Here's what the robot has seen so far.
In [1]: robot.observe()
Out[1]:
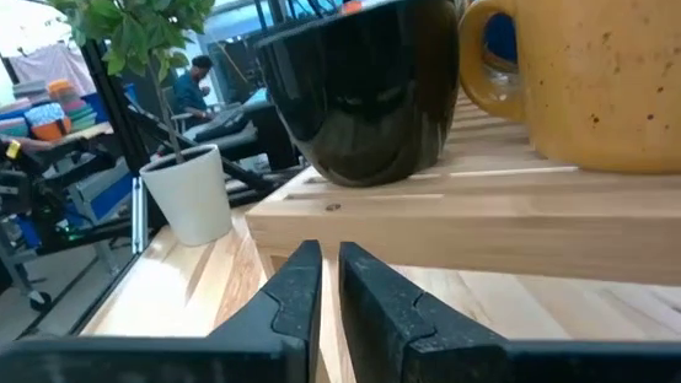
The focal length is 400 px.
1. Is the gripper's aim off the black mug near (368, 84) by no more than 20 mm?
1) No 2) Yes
1
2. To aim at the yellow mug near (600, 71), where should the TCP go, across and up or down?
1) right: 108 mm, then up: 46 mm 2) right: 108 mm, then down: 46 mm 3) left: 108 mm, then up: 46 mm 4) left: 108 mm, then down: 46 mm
1
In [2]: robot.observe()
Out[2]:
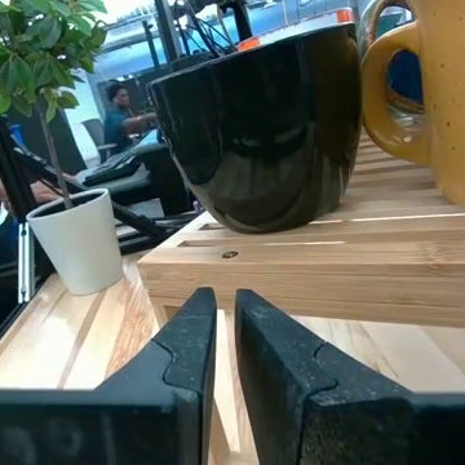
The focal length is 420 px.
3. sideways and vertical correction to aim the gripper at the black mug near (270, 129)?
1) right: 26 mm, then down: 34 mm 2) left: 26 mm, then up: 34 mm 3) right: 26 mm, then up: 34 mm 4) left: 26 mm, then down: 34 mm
3
